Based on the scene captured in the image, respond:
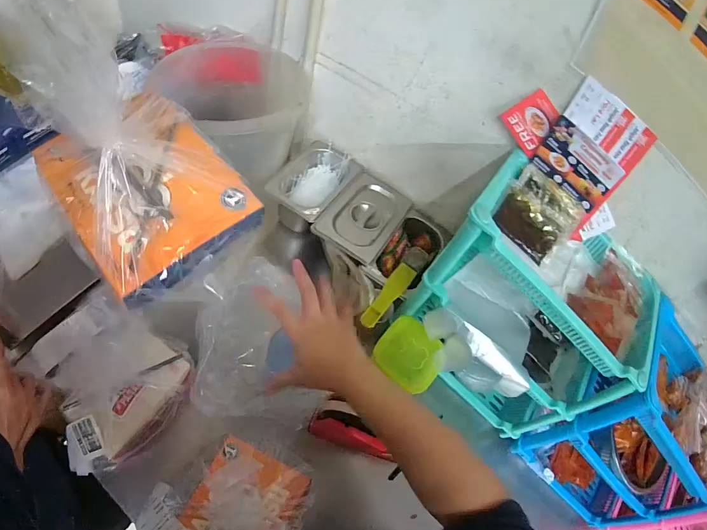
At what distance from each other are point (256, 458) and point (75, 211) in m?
0.330

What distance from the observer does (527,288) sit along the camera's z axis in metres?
0.420

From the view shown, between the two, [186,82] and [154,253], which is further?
[186,82]

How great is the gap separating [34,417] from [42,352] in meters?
0.213

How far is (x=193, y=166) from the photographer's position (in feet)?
1.210

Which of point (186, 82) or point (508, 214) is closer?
point (508, 214)

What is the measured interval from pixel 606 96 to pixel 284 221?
569 mm

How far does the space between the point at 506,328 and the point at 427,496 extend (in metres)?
0.307

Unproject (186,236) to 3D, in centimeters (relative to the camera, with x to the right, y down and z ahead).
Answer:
(-15.2, -2.8, 33.8)

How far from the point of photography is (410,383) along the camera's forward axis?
52.5 centimetres

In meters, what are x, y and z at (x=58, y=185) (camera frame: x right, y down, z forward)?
(-0.290, -0.088, 0.308)

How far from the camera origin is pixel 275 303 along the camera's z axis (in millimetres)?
432

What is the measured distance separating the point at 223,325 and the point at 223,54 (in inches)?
19.85

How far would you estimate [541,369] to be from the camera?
0.541 metres

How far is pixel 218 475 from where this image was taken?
0.372 meters

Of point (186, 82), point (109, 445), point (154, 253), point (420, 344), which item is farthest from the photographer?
point (186, 82)

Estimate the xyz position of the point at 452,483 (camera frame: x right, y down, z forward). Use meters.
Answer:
(0.100, 0.193, 0.310)

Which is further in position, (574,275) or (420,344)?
(420,344)

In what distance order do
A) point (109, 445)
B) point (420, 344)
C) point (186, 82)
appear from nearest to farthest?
point (109, 445) < point (420, 344) < point (186, 82)

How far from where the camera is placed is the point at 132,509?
0.408 m

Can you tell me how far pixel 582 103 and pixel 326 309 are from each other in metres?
0.416

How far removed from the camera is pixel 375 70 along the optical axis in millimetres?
561

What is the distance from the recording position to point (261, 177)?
653 millimetres
